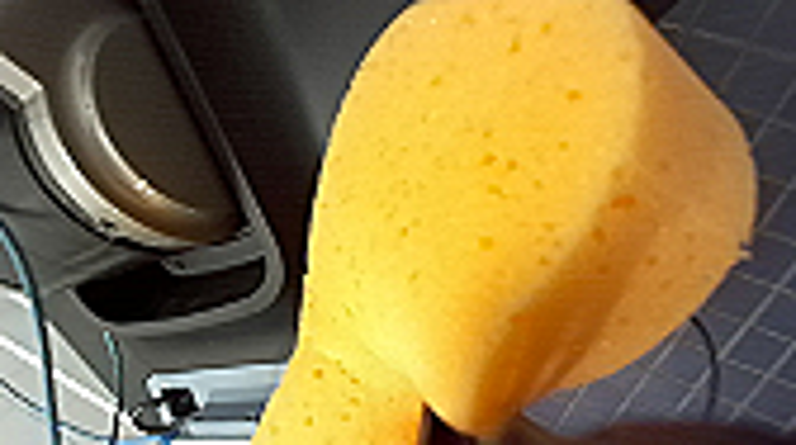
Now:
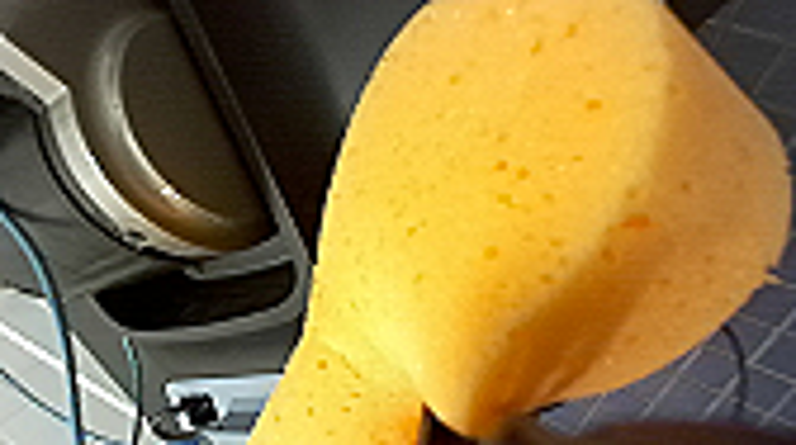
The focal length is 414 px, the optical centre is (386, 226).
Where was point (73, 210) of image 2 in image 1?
[49, 202]
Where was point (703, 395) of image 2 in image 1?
[678, 390]
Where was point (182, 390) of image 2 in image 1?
[163, 384]
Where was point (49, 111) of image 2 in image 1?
[25, 107]
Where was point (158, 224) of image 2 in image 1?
[130, 215]
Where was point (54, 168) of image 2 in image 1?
[30, 162]
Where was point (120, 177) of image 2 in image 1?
[94, 172]
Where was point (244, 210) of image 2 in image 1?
[214, 204]
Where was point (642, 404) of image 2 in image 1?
[618, 399]
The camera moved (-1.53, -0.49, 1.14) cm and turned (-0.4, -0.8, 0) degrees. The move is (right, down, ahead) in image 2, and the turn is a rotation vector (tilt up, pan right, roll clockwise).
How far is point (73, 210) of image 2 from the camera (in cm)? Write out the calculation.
In image 1: (49, 202)
Lens distortion: small
With the camera's turn undone = (49, 202) rotated by (0.4, 0.8, 0) degrees = (58, 199)
Parallax in x = 58 - 73 = -15 px
Pixels from centre = 58 - 386 = -328 px
Depth = (focal length × move right - pixels from centre × move ahead) / parallax = (414 × (-1.53) - (-328) × 1.14) / (-15) = (-633.42 - (-373.92)) / (-15) = -259.5 / (-15) = 17.3 cm
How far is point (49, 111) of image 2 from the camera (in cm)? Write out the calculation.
In image 1: (25, 107)
Lens distortion: small
With the camera's turn undone = (25, 107) rotated by (0.4, 0.8, 0) degrees = (34, 105)
Parallax in x = 34 - 49 = -15 px
Pixels from centre = 34 - 386 = -352 px
Depth = (focal length × move right - pixels from centre × move ahead) / parallax = (414 × (-1.53) - (-352) × 1.14) / (-15) = (-633.42 - (-401.28)) / (-15) = -232.14 / (-15) = 15.5 cm
